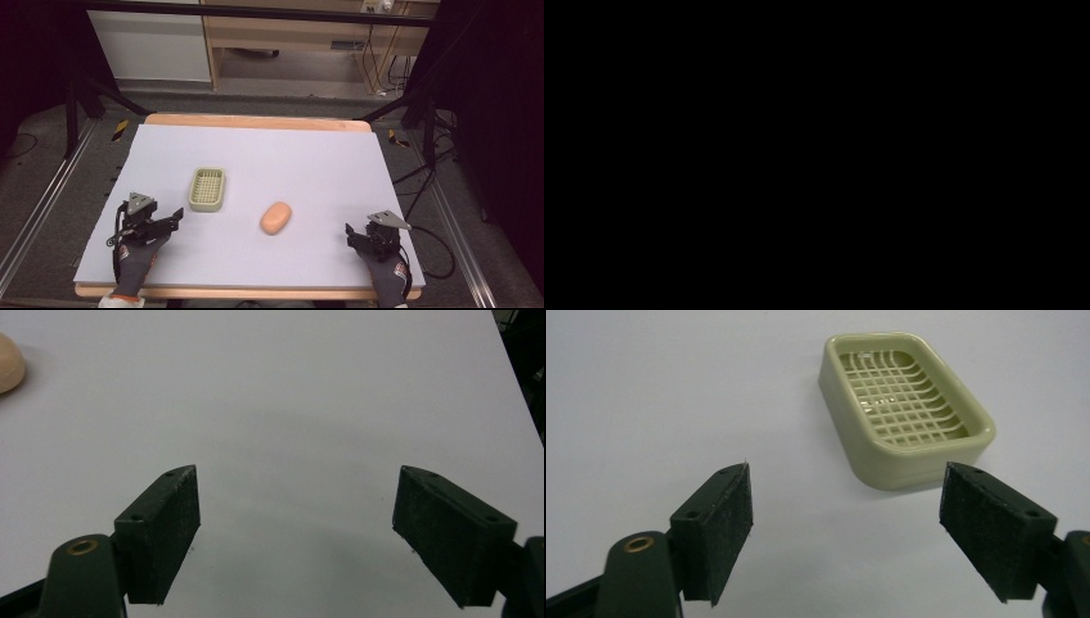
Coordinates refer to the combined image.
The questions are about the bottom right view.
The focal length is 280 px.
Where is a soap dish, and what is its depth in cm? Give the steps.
Position in the image: (904, 407)
Edge pixels: (836, 429), (960, 381)
Apparent size = √((960 - 836)² + (429 - 381)²) = 133 px
True size ≈ 9.1 cm
Distance from the camera = focal length × true size / apparent size = 280 × 9.1 / 133 = 19.2 cm
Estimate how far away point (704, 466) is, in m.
0.168
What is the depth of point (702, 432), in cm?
18.4
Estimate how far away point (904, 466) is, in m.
0.155
